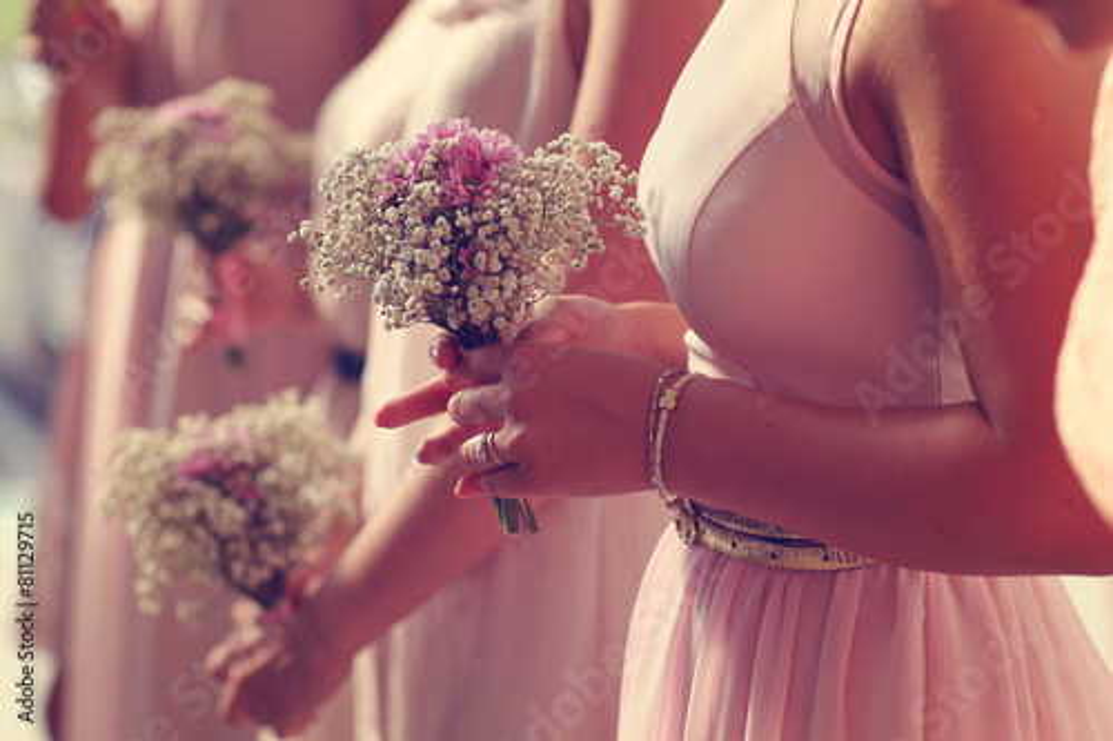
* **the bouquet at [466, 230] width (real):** 7.2 in
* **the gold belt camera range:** 39.8 in
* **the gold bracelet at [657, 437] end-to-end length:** 3.3 in
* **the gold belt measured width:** 0.9 in
